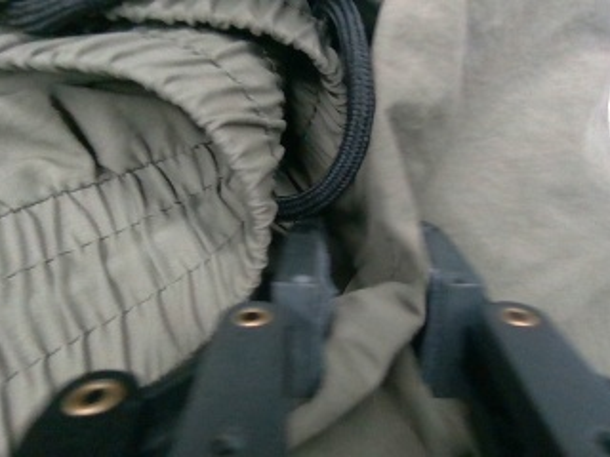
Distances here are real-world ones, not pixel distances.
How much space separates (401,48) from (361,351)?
7.0 centimetres

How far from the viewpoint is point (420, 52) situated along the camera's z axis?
97 mm

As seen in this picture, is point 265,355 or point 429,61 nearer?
point 265,355

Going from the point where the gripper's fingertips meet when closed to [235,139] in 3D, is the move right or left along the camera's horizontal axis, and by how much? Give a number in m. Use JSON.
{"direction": "left", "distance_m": 0.031}

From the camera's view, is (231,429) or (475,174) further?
(475,174)

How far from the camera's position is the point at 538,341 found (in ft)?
0.202

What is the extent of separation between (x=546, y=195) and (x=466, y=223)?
0.023 m

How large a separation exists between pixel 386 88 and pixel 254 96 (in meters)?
0.031

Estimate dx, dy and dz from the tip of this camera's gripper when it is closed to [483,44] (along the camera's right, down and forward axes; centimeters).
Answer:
(3.7, -6.0, 0.6)

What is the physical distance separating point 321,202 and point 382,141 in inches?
0.81

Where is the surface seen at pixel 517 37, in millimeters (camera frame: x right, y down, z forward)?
(64, -58, 121)

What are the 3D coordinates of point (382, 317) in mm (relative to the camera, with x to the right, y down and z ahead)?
(15, 17, 80)

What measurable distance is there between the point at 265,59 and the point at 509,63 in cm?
7.1

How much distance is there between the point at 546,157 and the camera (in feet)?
0.353

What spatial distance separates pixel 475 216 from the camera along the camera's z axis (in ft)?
0.345

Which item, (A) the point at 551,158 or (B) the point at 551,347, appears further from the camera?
(A) the point at 551,158

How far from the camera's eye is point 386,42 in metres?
0.096

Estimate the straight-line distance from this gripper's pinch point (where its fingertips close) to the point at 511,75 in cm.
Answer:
6.8

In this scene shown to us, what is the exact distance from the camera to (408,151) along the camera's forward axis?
10.2 centimetres

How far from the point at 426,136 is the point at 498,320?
53 millimetres

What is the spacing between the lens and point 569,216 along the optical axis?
10.5 centimetres

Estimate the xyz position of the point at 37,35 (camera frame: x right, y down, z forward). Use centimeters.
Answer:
(-6.7, -4.9, 10.7)

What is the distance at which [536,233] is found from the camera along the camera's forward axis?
104 mm

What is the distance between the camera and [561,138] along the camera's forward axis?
0.360 feet
